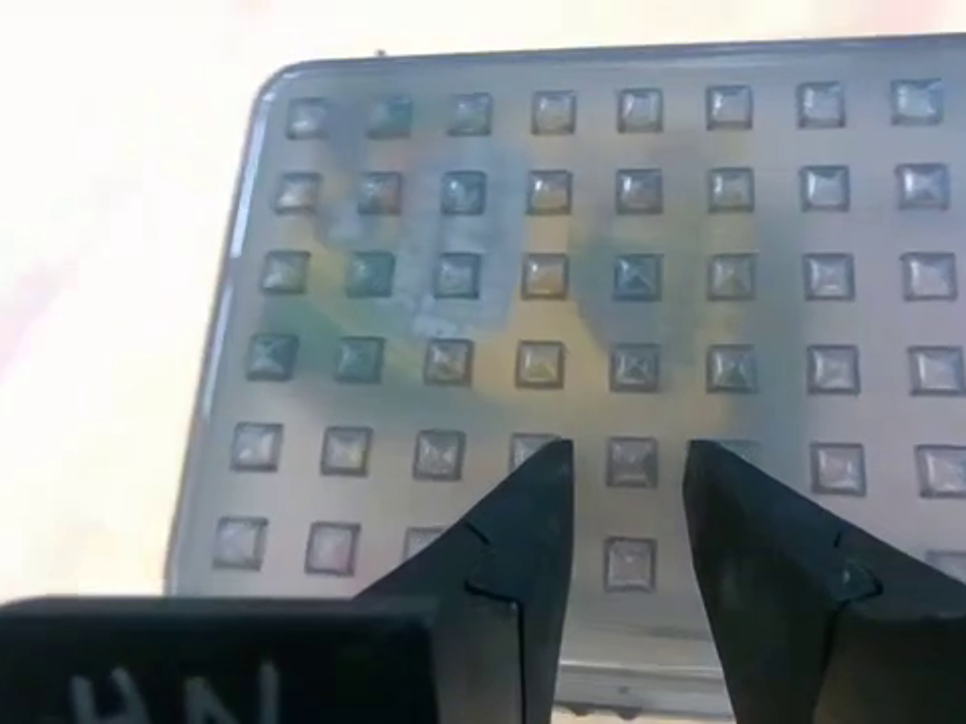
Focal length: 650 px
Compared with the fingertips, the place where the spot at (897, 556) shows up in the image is lower.
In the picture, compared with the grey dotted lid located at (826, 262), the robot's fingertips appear lower.
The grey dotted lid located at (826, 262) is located 6.7 centimeters from the end effector's fingertips.
